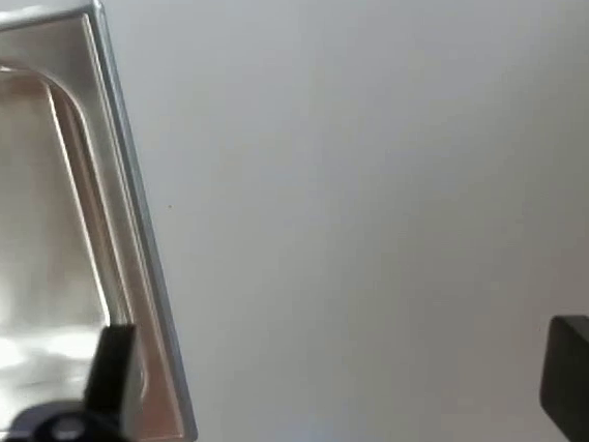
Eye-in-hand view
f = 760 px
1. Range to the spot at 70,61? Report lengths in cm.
49.8cm
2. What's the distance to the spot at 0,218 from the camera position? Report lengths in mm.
632mm
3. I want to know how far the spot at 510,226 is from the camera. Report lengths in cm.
58.3cm
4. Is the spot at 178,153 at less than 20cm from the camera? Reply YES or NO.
NO
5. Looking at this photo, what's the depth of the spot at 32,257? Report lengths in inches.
25.6in
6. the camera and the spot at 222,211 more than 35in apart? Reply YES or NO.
NO
